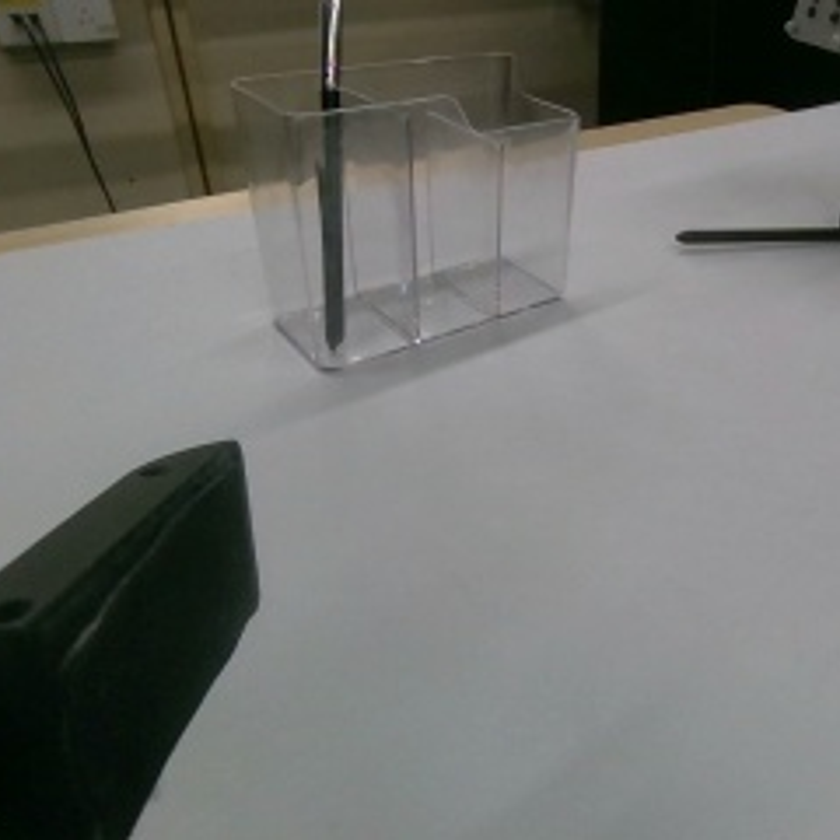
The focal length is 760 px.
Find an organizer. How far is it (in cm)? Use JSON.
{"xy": [407, 183], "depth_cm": 27.9}
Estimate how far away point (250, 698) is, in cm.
18.8
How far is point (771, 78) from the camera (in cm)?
137.5
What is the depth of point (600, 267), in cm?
39.8
